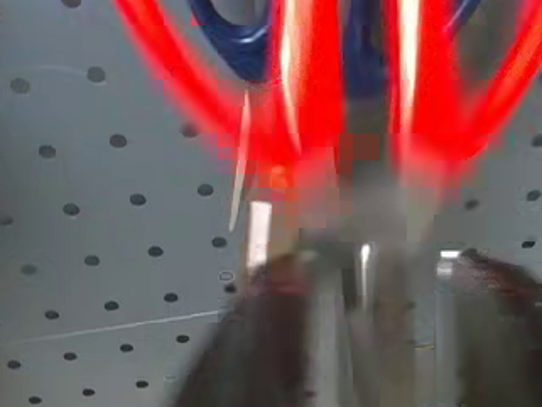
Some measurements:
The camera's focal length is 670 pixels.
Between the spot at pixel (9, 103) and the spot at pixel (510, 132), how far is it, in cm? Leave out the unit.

16.8

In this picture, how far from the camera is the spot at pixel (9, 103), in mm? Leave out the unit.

219

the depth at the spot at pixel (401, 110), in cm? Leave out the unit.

10.0

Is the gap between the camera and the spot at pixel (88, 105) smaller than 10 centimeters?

No.

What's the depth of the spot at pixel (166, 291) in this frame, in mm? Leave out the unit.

270

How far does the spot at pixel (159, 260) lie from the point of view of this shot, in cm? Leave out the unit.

26.0

